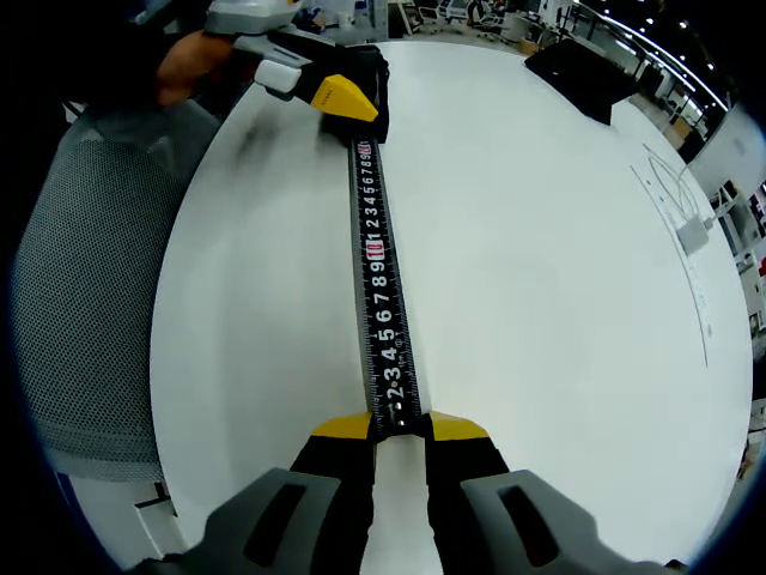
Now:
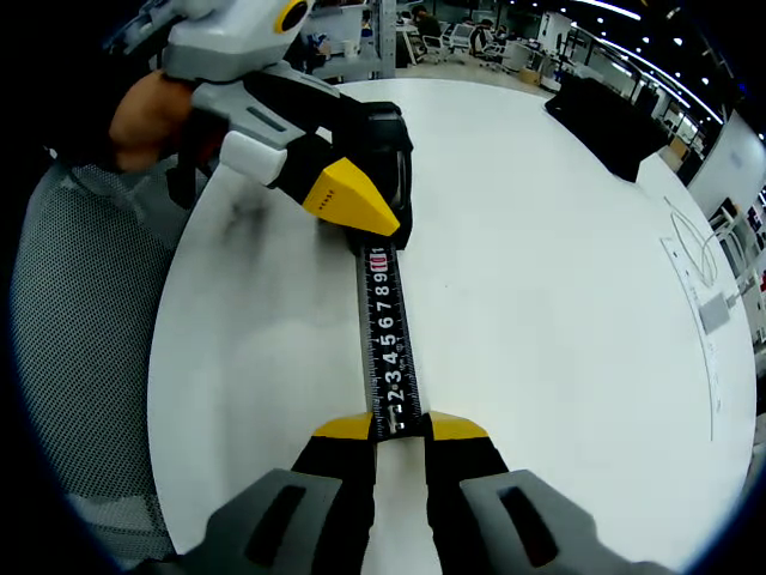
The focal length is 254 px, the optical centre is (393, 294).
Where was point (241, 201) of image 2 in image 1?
[252, 130]
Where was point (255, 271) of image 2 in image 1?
[266, 168]
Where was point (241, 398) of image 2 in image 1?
[244, 253]
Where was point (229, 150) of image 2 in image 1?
[261, 72]
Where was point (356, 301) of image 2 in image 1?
[345, 175]
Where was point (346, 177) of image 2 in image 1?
[341, 82]
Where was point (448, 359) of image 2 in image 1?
[417, 209]
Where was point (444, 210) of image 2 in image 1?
[419, 123]
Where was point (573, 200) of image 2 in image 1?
[539, 126]
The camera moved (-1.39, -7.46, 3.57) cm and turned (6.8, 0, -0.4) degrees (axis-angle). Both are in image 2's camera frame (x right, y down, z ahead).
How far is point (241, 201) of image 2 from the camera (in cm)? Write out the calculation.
Same point in image 1: (252, 130)
Lens distortion: too large to triangulate
Estimated depth ~ 20.3 cm
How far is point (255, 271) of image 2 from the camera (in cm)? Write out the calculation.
Same point in image 1: (266, 168)
Lens distortion: too large to triangulate
Estimated depth ~ 16.6 cm
